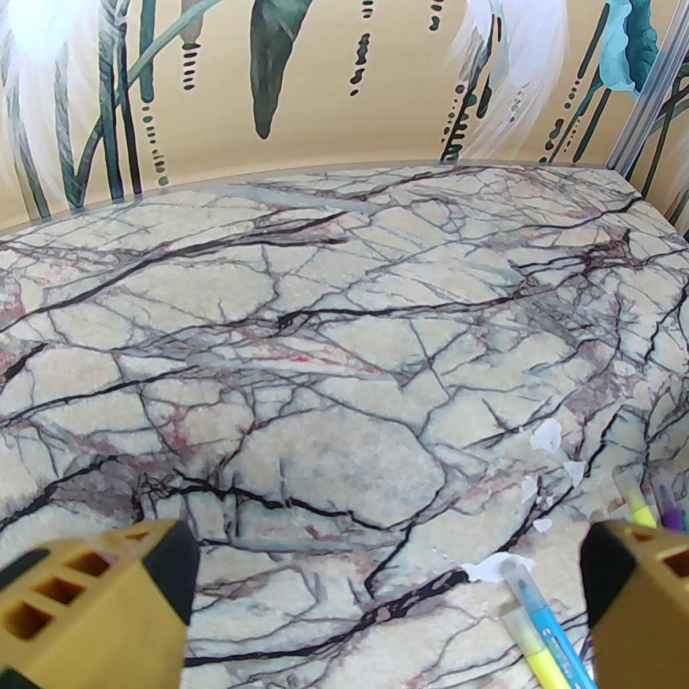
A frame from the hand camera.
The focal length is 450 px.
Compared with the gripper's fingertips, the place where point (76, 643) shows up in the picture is lower.
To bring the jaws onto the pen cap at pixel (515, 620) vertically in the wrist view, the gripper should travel 18.4 cm down.
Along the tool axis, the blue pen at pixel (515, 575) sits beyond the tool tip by 8.5 cm.
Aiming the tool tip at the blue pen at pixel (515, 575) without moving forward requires 9.0 cm right and 17.2 cm down.
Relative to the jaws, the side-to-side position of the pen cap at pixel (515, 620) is 8.7 cm right.
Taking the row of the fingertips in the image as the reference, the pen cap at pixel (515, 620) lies below it.
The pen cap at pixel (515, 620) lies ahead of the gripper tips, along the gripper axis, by 5.6 cm.
